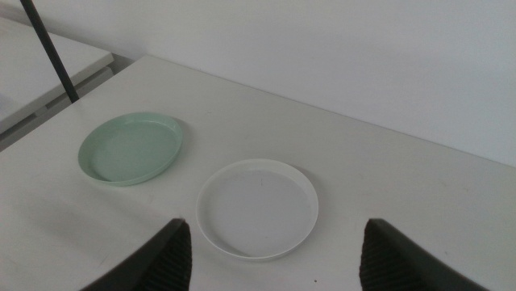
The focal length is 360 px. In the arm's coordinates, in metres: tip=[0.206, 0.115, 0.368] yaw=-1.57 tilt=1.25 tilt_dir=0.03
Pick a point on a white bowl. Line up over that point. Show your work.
White bowl: at (258, 207)
Going straight down, the gripper lands: below the image
Offset right in the image ≈ -0.033 m
Offset up in the image ≈ 0.307 m
Image right, in the arm's axes = (cos(yaw), sin(yaw)) = (cos(-1.57), sin(-1.57)) = (0.001, -1.000)
Image up, in the arm's axes = (-sin(yaw), cos(yaw)) = (1.000, 0.001)
Move = offset right × image right + offset up × image up = -0.033 × (0.001, -1.000) + 0.307 × (1.000, 0.001) = (0.307, 0.033) m
New position = tip + move = (0.206, 0.115) + (0.307, 0.033) = (0.513, 0.148) m
Distance to move = √(0.307² + 0.033²) = 0.309 m
Lined up before the move (within 0.02 m)? 0.309 ≥ 0.02, so no
